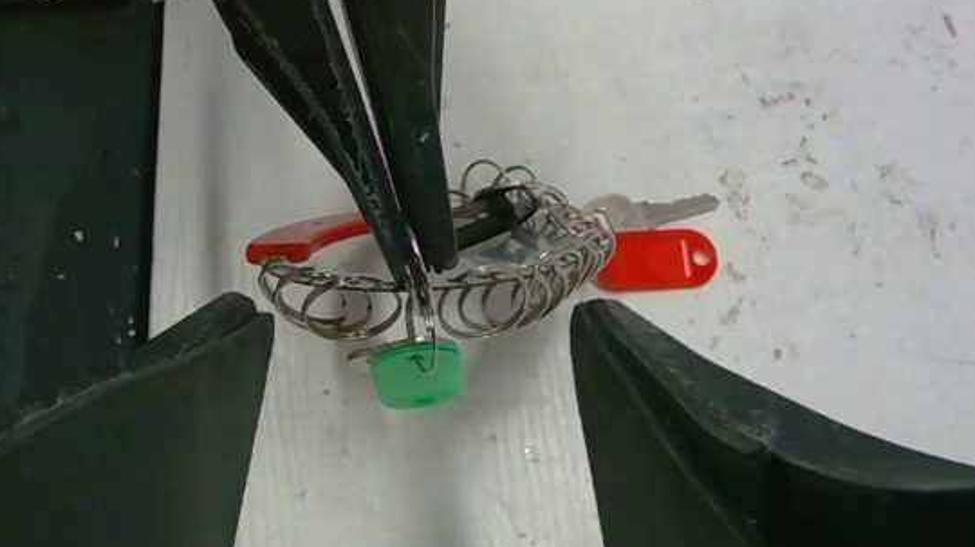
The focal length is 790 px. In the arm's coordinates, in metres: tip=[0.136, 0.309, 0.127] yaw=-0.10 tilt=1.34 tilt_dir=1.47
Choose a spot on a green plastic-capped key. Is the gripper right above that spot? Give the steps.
Green plastic-capped key: at (419, 380)
Where the gripper would land: (417, 367)
Error right in the picture ≈ 0.000 m
Error up in the picture ≈ -0.002 m
Picture right, in the arm's axes = (cos(yaw), sin(yaw)) = (cos(-0.10), sin(-0.10)) = (0.995, -0.100)
Picture up, in the arm's axes = (-sin(yaw), cos(yaw)) = (0.100, 0.995)
Move = error right × picture right + error up × picture up = 0.000 × (0.995, -0.100) + (-0.002) × (0.100, 0.995) = (0.000, -0.002) m
New position = tip + move = (0.136, 0.309) + (0.000, -0.002) = (0.136, 0.307) m
Distance to move = √(0.000² + (-0.002)²) = 0.002 m
Lined up (within 0.02 m)? 0.002 < 0.02, so yes
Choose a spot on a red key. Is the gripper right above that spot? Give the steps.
Red key: at (665, 257)
Where the gripper would land: (417, 367)
Error right in the picture ≈ 0.089 m
Error up in the picture ≈ 0.065 m
Picture right, in the arm's axes = (cos(yaw), sin(yaw)) = (cos(-0.10), sin(-0.10)) = (0.995, -0.100)
Picture up, in the arm's axes = (-sin(yaw), cos(yaw)) = (0.100, 0.995)
Move = error right × picture right + error up × picture up = 0.089 × (0.995, -0.100) + 0.065 × (0.100, 0.995) = (0.095, 0.056) m
New position = tip + move = (0.136, 0.309) + (0.095, 0.056) = (0.231, 0.365) m
Distance to move = √(0.095² + 0.056²) = 0.110 m
Lined up (within 0.02 m)? 0.110 ≥ 0.02, so no
